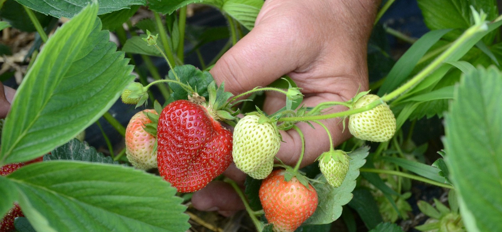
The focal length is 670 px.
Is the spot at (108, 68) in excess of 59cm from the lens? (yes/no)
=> No
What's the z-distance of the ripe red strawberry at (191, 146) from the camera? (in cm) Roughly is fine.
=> About 32cm
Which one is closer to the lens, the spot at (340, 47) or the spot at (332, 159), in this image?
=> The spot at (332, 159)
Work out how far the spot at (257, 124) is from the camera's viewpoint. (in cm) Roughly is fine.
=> About 31cm
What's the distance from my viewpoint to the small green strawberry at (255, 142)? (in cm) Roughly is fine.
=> About 30cm
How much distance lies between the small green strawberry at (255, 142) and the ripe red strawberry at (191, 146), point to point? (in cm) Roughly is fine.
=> About 3cm
